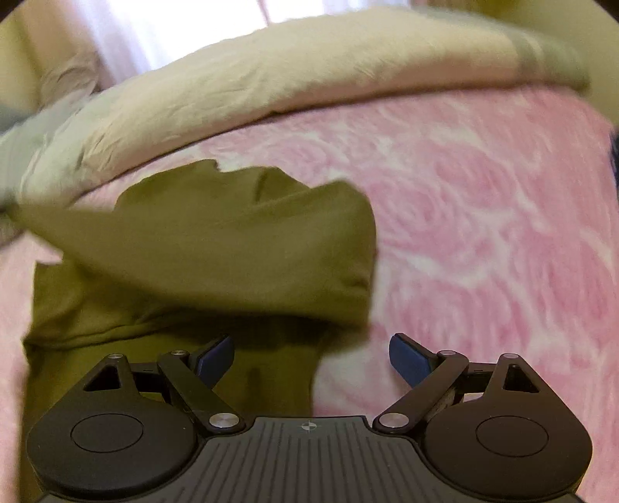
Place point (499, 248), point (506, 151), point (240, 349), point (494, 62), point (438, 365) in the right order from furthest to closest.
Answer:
1. point (494, 62)
2. point (506, 151)
3. point (499, 248)
4. point (240, 349)
5. point (438, 365)

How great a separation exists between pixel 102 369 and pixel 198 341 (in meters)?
0.10

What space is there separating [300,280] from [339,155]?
21.8cm

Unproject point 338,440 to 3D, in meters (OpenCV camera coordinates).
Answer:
(0.006, 0.036, 0.052)

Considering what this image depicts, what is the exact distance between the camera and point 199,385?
71mm

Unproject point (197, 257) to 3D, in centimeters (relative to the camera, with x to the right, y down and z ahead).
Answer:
(-7.3, -0.6, 17.6)

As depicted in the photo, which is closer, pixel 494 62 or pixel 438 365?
pixel 438 365

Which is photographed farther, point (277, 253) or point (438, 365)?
point (277, 253)

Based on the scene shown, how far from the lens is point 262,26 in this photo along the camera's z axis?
1079 millimetres

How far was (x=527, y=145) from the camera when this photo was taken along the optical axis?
0.938 ft

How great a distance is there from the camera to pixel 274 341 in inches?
6.35

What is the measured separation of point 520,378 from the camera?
70 mm

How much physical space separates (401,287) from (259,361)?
0.379ft

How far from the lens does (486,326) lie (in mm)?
171

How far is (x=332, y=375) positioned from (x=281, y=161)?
0.852 ft

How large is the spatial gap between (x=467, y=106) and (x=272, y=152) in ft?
1.06

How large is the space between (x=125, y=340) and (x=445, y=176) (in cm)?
32.7

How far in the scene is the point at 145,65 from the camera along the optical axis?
3.587ft

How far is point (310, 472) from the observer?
4.3cm

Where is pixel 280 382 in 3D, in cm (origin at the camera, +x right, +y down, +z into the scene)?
(-1.6, 6.4, 14.9)

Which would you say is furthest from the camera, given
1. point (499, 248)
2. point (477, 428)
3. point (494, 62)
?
point (494, 62)

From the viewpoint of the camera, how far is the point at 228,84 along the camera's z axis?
376mm

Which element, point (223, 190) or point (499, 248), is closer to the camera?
point (499, 248)
